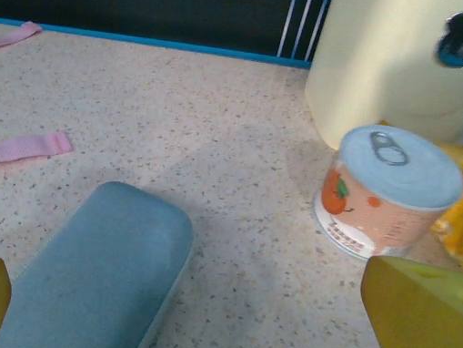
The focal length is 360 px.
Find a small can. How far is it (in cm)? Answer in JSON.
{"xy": [387, 191], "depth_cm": 21.6}
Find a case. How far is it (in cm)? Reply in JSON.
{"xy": [95, 277], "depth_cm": 18.3}
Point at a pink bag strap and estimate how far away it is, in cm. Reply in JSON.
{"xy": [5, 149], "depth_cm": 29.4}
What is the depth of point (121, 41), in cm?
45.8
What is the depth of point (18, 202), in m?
0.26
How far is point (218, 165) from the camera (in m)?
0.30
